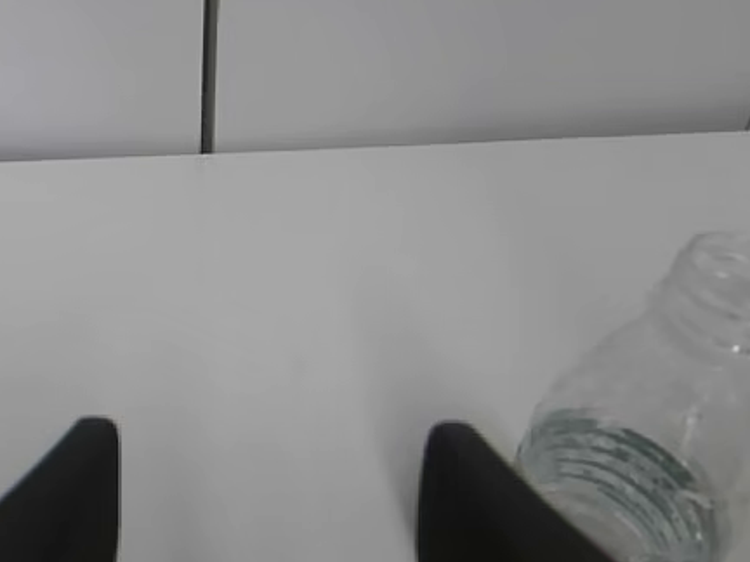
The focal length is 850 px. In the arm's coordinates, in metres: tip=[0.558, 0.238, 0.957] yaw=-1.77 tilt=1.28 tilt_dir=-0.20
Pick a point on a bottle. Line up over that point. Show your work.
Bottle: pixel (655, 427)
Where the gripper would land: below the picture
Gap right in the picture ≈ 0.097 m
Gap up in the picture ≈ 0.065 m
Picture right, in the arm's axes = (cos(yaw), sin(yaw)) = (cos(-1.77), sin(-1.77)) = (-0.198, -0.980)
Picture up, in the arm's axes = (-sin(yaw), cos(yaw)) = (0.980, -0.198)
Move = gap right * picture right + gap up * picture up = 0.097 * (-0.198, -0.980) + 0.065 * (0.980, -0.198) = (0.044, -0.108) m
Target = tip + move = (0.558, 0.238) + (0.044, -0.108) = (0.602, 0.130) m
Distance to move = sqrt(0.044^2 + (-0.108)^2) = 0.117 m
Lined up to begin with (within 0.02 m)? 0.117 >= 0.02, so no
